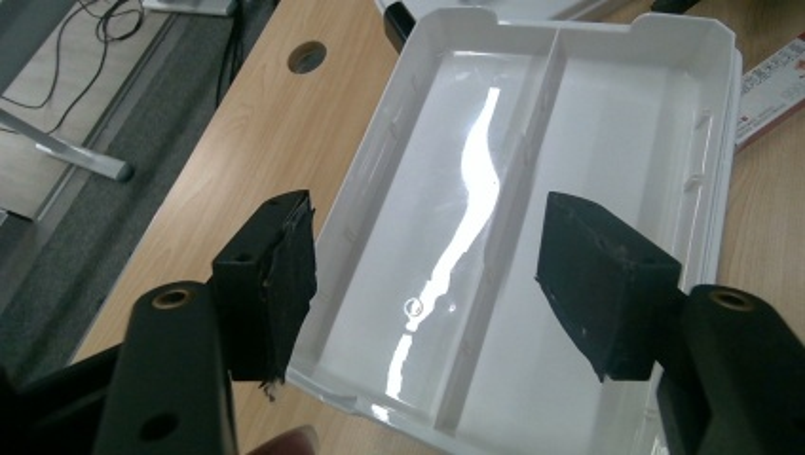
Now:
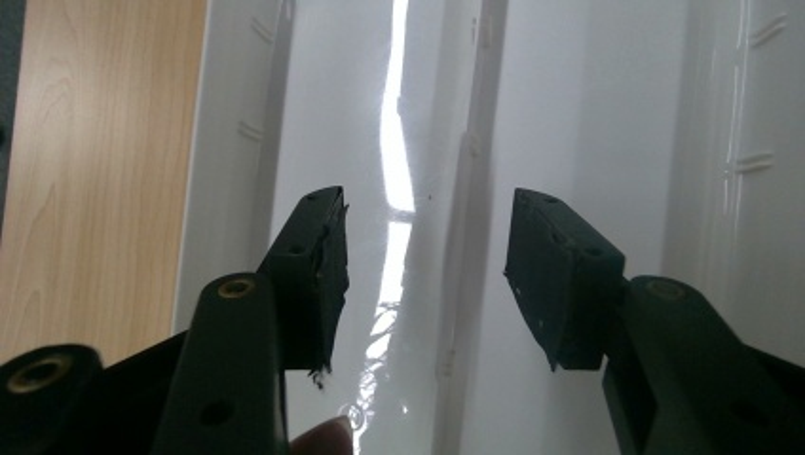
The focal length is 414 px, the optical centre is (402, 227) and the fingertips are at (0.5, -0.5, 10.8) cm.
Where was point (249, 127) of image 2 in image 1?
[395, 127]
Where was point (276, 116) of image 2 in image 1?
[410, 128]
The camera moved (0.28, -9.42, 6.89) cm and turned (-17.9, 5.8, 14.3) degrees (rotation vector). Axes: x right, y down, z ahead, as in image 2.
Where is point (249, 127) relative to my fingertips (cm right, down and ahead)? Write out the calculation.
In image 1: (395, 127)
Lens distortion: small
Corrected for the turn = (395, 127) rotated by (17.9, -5.8, -14.3) degrees = (303, -16)
Parallax in y = -16 - 127 = -143 px
Pixels from centre = -16 - 227 = -243 px
Depth = (focal length · move down - pixels from centre · move ahead) / parallax = (414 · (-9.42) - (-243) · 6.89) / (-143) = (-3899.88 - (-1674.27)) / (-143) = -2225.61 / (-143) = 15.6 cm
Right of the camera = (x - centre x) · depth / focal length = (249 - 402) · 15.6 / 414 = -5.8 cm
Down from the camera = (y - centre y) · depth / focal length = (127 - 227) · 15.6 / 414 = -3.8 cm
Offset = (right, down, depth) - fingertips = (-5.8, -3.8, 15.6) - (0.5, -0.5, 10.8) = (-6.3, -3.3, 4.8) cm
If I closed now, would that point be between the fingertips? no
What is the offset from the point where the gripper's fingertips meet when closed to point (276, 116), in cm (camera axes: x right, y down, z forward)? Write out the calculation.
In image 1: (410, 128)
Lens distortion: small
Corrected for the turn = (410, 128) rotated by (17.9, -5.8, -14.3) degrees = (320, -18)
Parallax in y = -18 - 116 = -134 px
Pixels from centre = -18 - 227 = -245 px
Depth = (focal length · move down - pixels from centre · move ahead) / parallax = (414 · (-9.42) - (-245) · 6.89) / (-134) = (-3899.88 - (-1688.05)) / (-134) = -2211.83 / (-134) = 16.5 cm
Right of the camera = (x - centre x) · depth / focal length = (276 - 402) · 16.5 / 414 = -5.0 cm
Down from the camera = (y - centre y) · depth / focal length = (116 - 227) · 16.5 / 414 = -4.4 cm
Offset = (right, down, depth) - fingertips = (-5.0, -4.4, 16.5) - (0.5, -0.5, 10.8) = (-5.5, -3.9, 5.7) cm
If I closed now, would that point be between the fingertips? no
